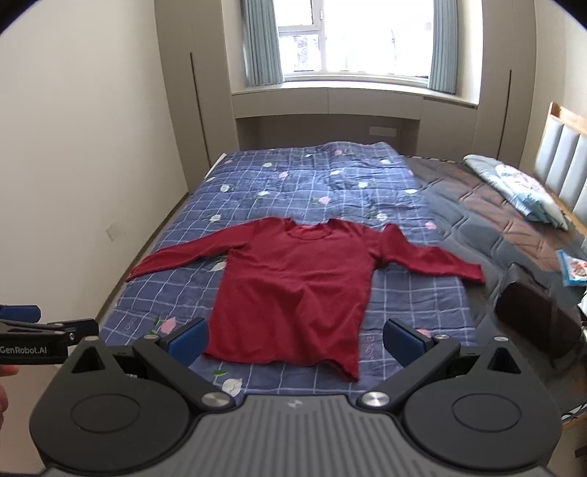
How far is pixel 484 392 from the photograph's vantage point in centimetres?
5.1

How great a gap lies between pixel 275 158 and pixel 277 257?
0.828m

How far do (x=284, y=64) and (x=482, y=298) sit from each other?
8.279ft

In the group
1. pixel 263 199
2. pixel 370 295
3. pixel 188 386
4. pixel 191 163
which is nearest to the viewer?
pixel 188 386

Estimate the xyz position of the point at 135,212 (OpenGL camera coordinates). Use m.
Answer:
(-1.124, 0.303, -1.661)

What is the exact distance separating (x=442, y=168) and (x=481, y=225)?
577 millimetres

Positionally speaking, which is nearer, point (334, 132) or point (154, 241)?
point (154, 241)

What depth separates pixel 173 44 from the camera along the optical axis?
4.804 feet

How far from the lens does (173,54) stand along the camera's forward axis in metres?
1.521

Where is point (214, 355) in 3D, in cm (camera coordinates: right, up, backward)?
(-18.1, -22.1, -55.8)

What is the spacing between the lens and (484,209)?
1014 millimetres

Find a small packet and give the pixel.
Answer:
(574,272)

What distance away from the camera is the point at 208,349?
1.853 feet

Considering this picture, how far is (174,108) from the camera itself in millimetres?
1832

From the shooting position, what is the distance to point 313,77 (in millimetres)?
2062

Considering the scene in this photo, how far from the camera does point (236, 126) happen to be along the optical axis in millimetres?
1932

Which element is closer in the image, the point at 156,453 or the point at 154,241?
the point at 156,453

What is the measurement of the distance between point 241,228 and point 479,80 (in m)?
2.060
